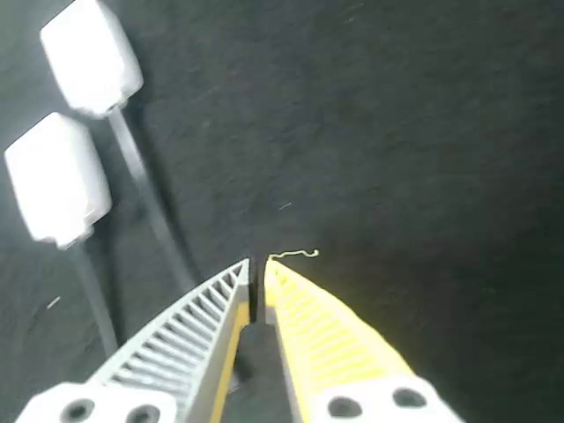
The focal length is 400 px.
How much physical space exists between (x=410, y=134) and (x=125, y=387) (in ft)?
0.404

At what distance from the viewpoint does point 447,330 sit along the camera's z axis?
133 mm

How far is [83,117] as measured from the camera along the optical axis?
0.660 ft

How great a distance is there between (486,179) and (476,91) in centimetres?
3.3

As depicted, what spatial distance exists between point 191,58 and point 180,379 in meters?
0.150

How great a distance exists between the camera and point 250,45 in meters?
0.179

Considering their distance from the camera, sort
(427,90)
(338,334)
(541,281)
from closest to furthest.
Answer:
(338,334)
(541,281)
(427,90)

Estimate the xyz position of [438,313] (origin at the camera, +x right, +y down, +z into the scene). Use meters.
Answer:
(0.055, 0.036, 0.134)

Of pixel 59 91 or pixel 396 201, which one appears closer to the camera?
pixel 396 201

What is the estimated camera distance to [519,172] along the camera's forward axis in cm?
13.6

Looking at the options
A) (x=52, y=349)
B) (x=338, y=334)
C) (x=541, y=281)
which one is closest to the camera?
(x=338, y=334)

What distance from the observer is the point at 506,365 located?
0.126m

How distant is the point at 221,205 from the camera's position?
0.167 m

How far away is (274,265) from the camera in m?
0.125

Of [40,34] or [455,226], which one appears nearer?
[455,226]

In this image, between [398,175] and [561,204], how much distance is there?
2.03 inches

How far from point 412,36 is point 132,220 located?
0.457ft

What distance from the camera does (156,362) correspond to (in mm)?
86

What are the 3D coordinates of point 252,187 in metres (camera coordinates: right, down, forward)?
(-0.008, -0.008, 0.164)

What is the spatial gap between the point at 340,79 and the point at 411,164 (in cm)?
4.5

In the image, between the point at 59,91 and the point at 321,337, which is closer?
the point at 321,337

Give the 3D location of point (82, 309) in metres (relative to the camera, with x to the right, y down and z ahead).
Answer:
(-0.084, 0.046, 0.178)

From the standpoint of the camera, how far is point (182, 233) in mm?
170
